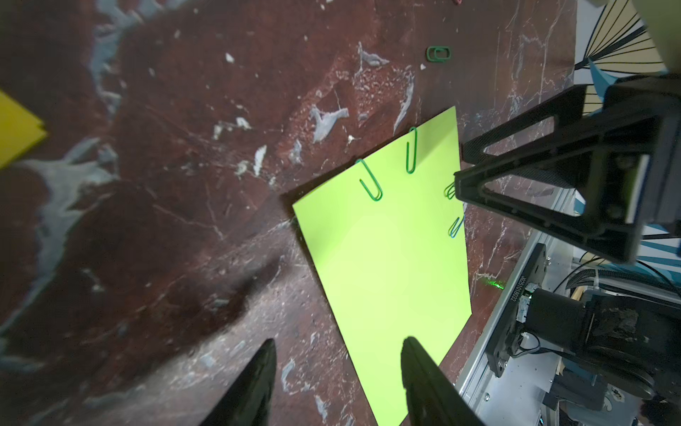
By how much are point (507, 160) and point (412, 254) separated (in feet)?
0.28

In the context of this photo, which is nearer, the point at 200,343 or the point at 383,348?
the point at 200,343

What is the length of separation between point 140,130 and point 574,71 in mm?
557

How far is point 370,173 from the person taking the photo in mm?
140

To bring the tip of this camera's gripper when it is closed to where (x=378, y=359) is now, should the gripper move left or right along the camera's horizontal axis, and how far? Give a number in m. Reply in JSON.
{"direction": "right", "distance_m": 0.028}

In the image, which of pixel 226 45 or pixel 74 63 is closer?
pixel 74 63

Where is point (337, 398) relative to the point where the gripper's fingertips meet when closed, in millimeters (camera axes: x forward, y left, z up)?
(59, 2, -63)

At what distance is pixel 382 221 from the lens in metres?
0.15

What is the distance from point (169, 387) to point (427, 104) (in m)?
0.20

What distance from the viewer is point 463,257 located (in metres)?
0.23

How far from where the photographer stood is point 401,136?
0.15m

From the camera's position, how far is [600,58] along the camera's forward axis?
37.6cm

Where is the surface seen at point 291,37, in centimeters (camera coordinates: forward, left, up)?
(10.2, 2.1, 7.0)

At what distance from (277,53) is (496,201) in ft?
0.44

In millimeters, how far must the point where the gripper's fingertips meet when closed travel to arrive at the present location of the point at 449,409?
44

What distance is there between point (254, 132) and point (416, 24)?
0.12 m

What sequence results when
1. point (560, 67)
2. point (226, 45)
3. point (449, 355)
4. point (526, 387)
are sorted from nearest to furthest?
point (226, 45)
point (449, 355)
point (560, 67)
point (526, 387)

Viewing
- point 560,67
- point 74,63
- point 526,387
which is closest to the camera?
point 74,63

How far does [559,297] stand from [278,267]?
1.321ft

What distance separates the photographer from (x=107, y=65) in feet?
0.23

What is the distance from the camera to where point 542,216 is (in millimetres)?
125

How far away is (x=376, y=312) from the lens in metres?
0.16

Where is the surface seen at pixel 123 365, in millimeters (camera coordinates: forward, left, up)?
(84, 76, -51)

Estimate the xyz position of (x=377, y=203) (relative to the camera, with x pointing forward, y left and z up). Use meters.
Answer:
(0.148, -0.024, 0.005)

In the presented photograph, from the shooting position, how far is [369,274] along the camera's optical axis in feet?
0.51

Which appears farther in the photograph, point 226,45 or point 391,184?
point 391,184

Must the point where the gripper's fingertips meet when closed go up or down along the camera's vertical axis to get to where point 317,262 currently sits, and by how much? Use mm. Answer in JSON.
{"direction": "up", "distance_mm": 25}
